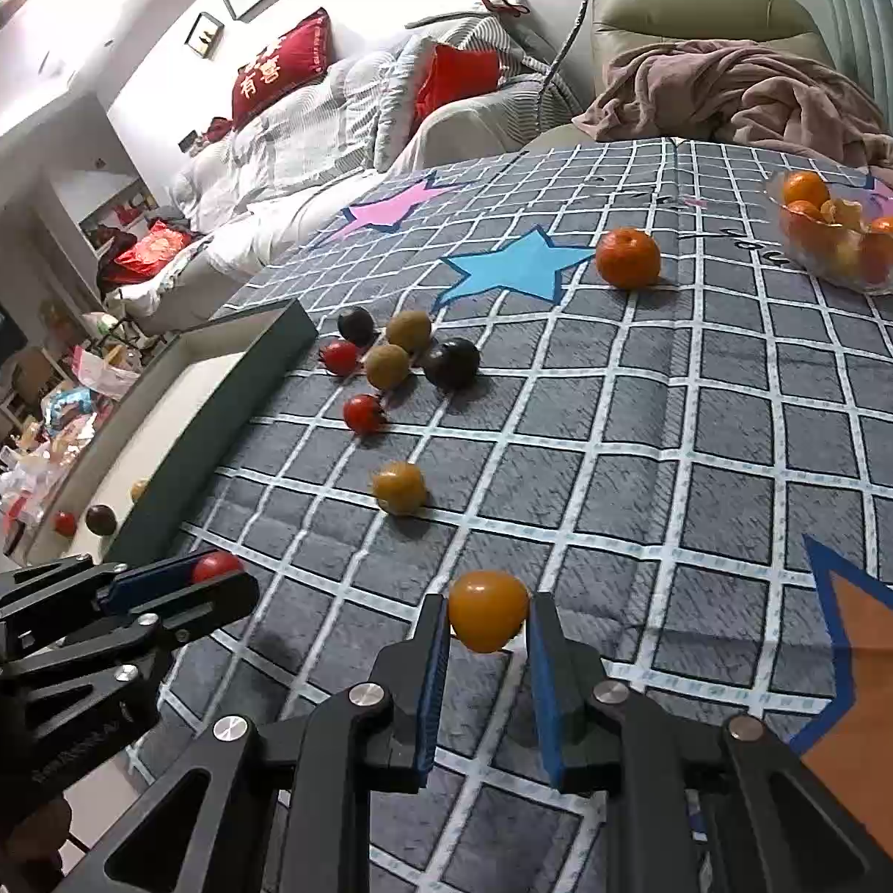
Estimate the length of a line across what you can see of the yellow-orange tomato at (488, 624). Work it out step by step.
Real size: about 2.3 cm
Edge pixels: (488, 570), (488, 654)
Apparent size = 654 - 570 = 84 px
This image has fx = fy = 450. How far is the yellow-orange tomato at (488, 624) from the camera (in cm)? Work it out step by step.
Distance = focal length * real size / apparent size = 450 * 2.3 / 84 = 12.3 cm
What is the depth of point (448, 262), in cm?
31.9
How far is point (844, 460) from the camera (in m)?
0.139
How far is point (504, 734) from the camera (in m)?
0.126
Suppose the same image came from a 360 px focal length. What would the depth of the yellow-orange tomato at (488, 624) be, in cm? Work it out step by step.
Distance = focal length * real size / apparent size = 360 * 2.3 / 84 = 9.9 cm
